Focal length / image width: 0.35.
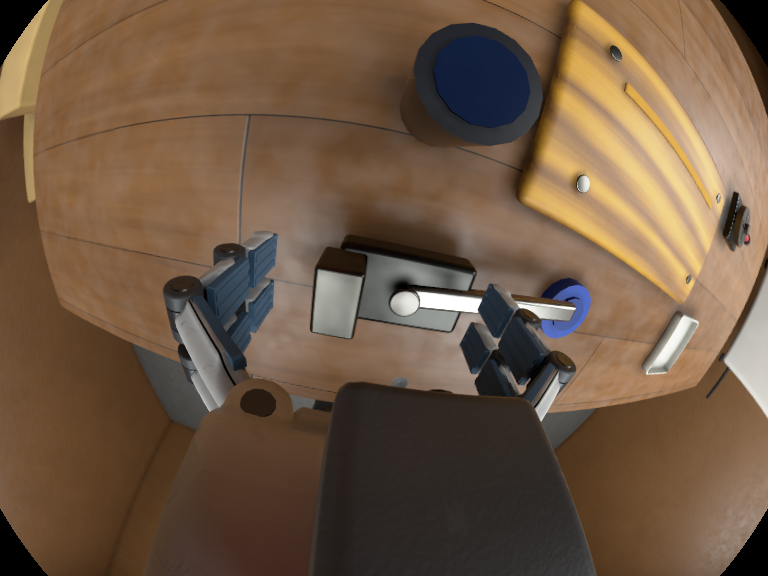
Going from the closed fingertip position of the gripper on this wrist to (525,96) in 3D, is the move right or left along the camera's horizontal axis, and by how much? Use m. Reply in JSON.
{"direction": "right", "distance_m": 0.065}

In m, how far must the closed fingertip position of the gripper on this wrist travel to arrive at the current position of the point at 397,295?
0.029

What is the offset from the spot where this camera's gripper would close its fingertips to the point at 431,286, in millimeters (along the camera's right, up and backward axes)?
(37, 5, -38)

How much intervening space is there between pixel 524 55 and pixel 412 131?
9.3 cm

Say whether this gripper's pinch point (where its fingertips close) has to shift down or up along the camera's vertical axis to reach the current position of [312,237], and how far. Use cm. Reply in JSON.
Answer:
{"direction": "up", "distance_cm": 4.5}

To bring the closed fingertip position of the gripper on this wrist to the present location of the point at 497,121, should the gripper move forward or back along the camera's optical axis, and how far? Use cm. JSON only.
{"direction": "back", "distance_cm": 6.0}

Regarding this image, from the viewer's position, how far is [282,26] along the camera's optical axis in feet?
0.403

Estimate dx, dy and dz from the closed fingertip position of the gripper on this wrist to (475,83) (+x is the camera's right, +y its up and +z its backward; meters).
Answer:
(0.041, 0.088, 0.067)

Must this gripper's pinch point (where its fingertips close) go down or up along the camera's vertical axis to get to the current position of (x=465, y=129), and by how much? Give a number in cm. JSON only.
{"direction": "up", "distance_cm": 7.0}

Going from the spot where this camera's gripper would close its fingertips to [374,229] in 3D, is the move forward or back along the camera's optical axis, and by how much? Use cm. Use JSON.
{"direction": "forward", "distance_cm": 5.8}

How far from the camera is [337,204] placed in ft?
0.646

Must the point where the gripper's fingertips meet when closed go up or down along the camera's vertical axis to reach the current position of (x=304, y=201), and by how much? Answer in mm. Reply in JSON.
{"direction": "up", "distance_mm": 72}

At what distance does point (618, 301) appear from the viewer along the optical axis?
245 mm

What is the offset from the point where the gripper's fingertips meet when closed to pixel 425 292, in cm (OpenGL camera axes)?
(3.2, 0.1, -3.5)

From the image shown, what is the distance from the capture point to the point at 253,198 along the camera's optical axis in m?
0.192

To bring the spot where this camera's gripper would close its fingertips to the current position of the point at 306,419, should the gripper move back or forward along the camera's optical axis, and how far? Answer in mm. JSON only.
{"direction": "back", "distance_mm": 99}

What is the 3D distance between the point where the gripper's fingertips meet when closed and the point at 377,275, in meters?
0.036

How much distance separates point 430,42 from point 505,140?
0.054 m

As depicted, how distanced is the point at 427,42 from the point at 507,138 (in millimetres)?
54

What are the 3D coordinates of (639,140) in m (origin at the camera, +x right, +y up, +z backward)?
(0.240, 0.138, -0.139)
